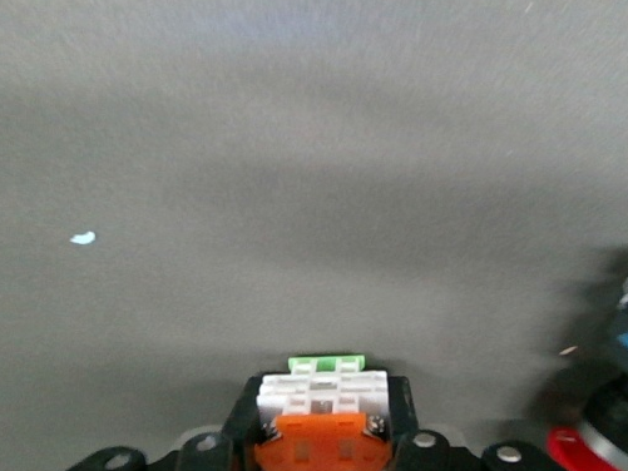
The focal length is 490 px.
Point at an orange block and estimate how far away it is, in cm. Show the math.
Location: (319, 444)
Edge pixels: (256, 446), (387, 443)
Size in pixels = sqrt((387 - 256)^2 + (446 - 443)^2) = 131 px
Physical size ≈ 3.5 cm
Depth = focal length * physical size / size in pixels = 490 * 3.5 / 131 = 13.1 cm
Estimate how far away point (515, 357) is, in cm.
16.0
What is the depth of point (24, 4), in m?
0.123
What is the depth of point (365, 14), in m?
0.126
